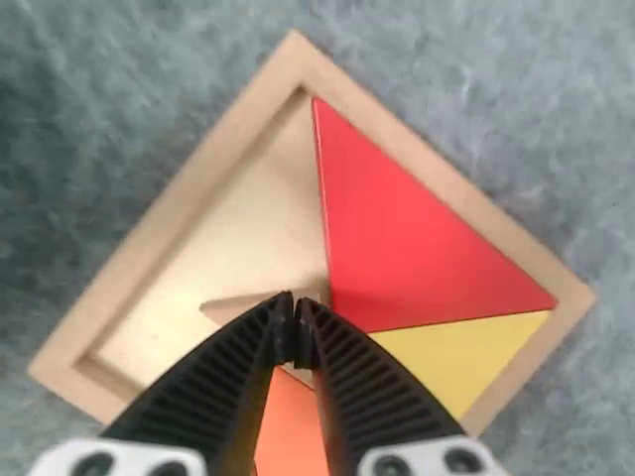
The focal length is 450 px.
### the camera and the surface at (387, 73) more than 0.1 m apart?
Yes.

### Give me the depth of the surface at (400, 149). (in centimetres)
13 cm.

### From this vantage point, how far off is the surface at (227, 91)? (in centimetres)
13 cm.

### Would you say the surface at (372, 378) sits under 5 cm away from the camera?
No.

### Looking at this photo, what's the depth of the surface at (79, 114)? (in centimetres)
12 cm.

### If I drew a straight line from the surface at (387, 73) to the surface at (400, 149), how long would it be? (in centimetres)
2 cm.

